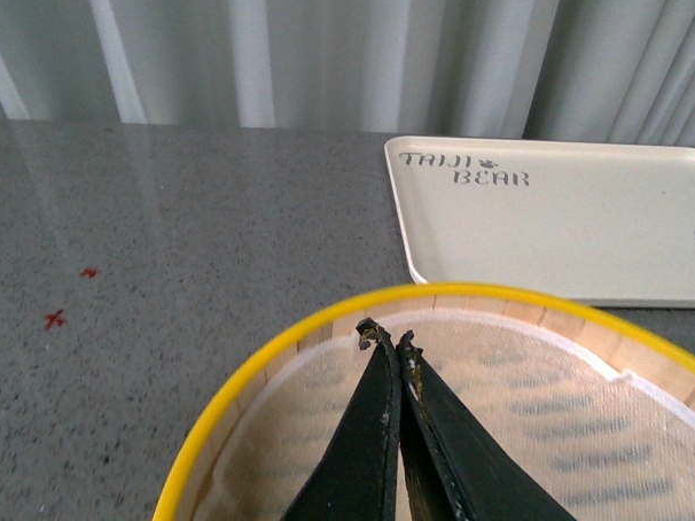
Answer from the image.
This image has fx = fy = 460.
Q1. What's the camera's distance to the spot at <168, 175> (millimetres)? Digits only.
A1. 452

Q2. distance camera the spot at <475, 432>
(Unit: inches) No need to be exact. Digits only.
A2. 3

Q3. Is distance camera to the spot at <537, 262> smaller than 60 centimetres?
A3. yes

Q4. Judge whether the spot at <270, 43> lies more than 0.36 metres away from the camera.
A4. yes

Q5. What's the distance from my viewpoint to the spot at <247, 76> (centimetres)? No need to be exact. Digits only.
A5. 52

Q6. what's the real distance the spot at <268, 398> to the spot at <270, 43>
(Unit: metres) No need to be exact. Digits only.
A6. 0.43

